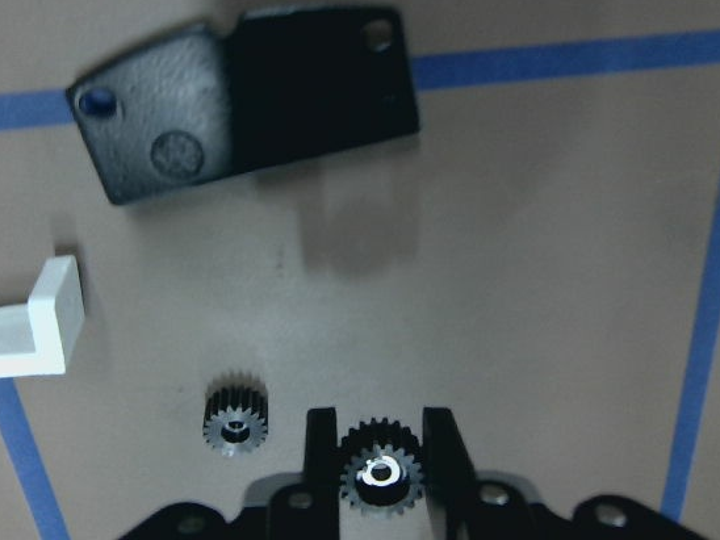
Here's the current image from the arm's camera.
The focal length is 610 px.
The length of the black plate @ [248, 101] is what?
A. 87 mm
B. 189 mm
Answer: A
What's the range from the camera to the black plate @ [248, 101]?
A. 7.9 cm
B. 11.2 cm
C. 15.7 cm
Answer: C
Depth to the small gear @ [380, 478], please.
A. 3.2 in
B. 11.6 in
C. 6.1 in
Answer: C
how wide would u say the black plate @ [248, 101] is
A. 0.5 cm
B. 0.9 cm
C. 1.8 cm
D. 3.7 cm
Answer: D
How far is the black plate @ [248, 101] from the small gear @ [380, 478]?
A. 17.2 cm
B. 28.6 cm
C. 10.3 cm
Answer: C
